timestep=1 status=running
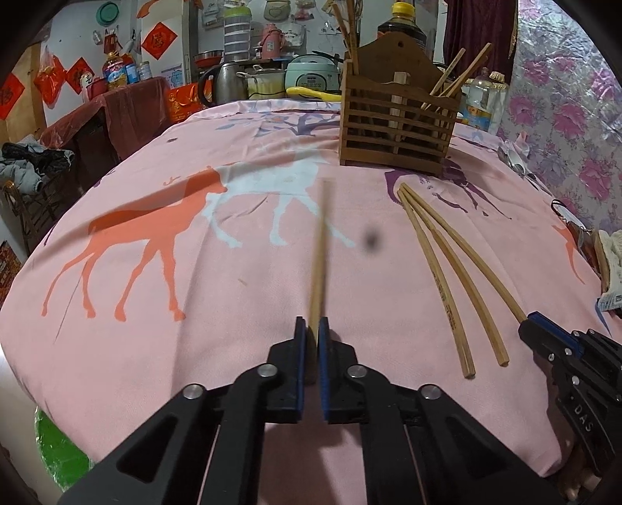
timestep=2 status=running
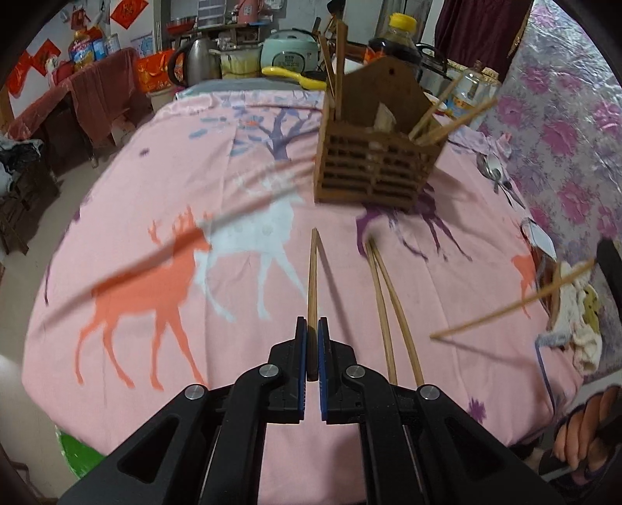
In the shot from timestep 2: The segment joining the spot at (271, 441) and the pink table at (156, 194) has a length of 34.0cm.
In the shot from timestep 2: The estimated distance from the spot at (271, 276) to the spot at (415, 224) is 20.8cm.
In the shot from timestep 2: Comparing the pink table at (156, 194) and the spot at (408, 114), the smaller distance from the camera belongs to the spot at (408, 114).
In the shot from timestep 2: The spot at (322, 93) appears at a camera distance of 51.4cm.
